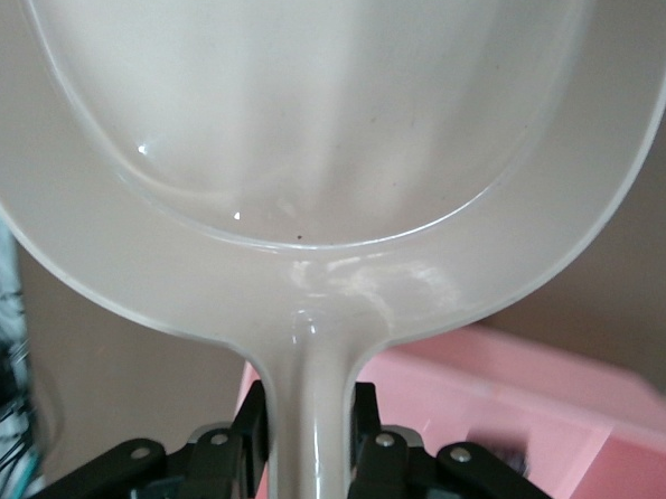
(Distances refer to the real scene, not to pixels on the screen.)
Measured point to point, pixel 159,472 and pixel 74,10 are 160 millimeters apart.
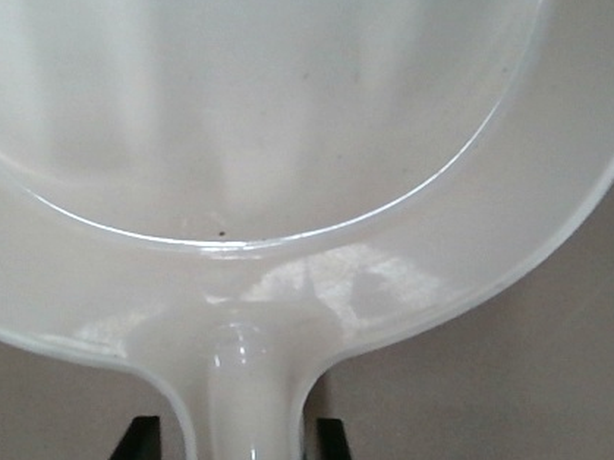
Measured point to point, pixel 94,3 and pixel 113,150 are 43 millimeters apart.
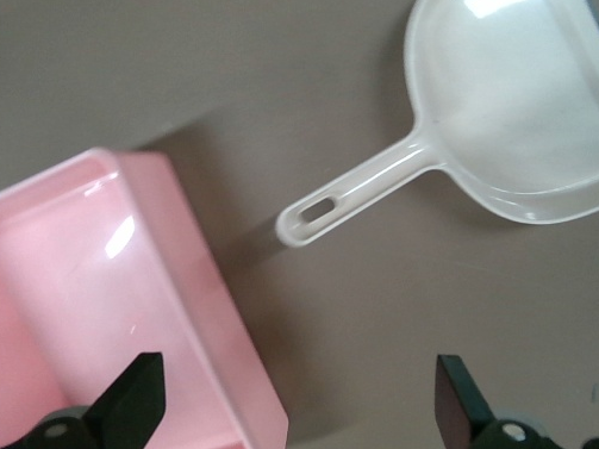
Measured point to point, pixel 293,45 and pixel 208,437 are 393 millimeters apart.
